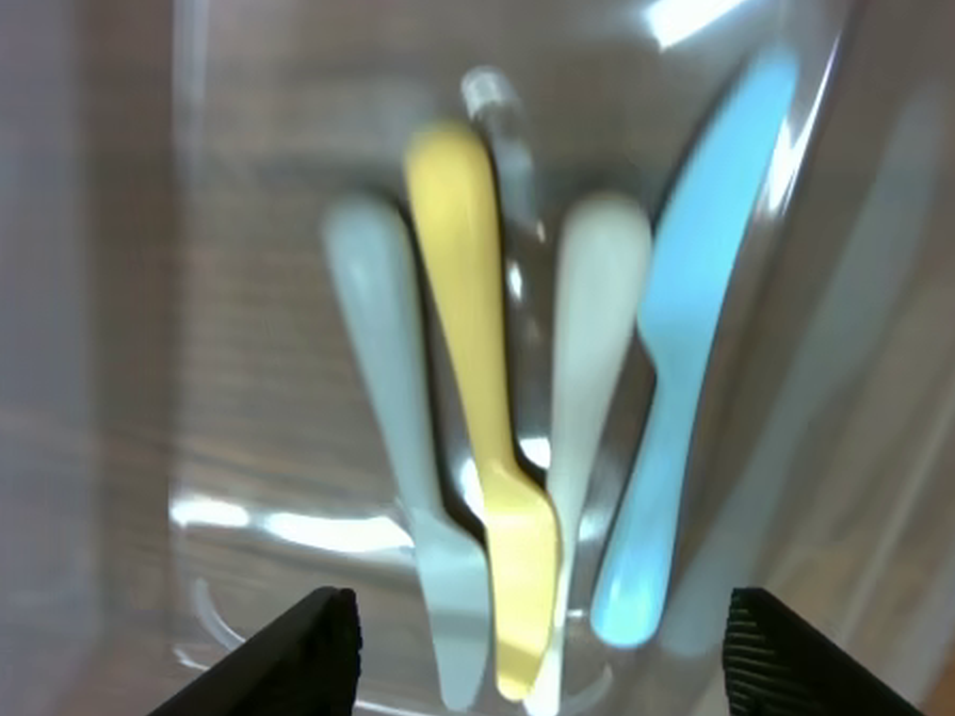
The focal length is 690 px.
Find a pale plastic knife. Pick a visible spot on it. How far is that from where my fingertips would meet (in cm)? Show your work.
Where the fingertips would meet: pixel (527, 630), depth: about 9.5 cm
Pale plastic knife: pixel (717, 188), depth: about 17.6 cm
Ahead = object depth - fingertip depth = 17.6 - 9.5 = 8.1 cm
Right of the fingertips: about 4.8 cm
Down from the fingertips: about -8.3 cm
Distance = sqrt(ahead^2 + right^2 + down^2) = sqrt(8.1^2 + 4.8^2 + (-8.3)^2) = 12.6 cm
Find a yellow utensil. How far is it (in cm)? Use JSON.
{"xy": [452, 194], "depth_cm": 16.4}
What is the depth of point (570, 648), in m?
0.237
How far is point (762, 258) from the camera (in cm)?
18.7
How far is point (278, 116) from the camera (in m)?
0.182
